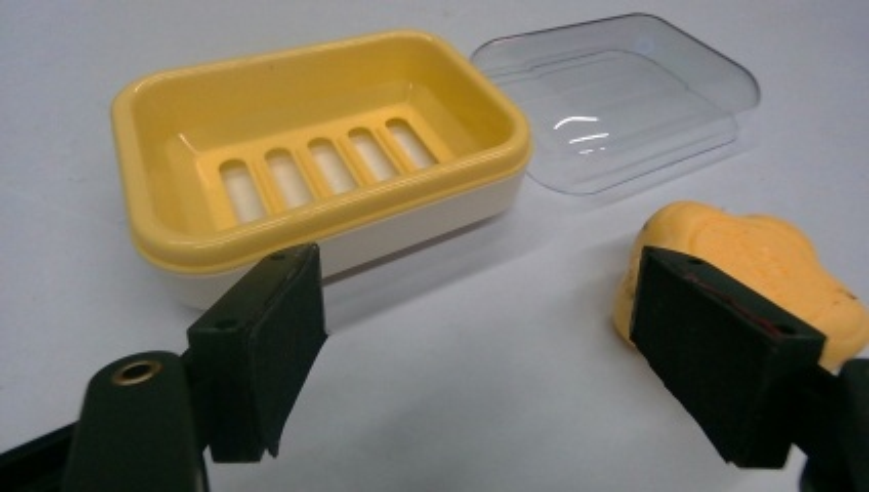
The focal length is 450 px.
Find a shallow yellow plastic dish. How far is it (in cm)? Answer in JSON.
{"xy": [345, 144], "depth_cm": 18.3}
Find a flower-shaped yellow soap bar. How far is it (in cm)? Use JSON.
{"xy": [755, 247], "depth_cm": 13.0}
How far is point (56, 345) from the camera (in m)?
0.13
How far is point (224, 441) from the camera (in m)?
0.07
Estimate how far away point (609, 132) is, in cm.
21.9
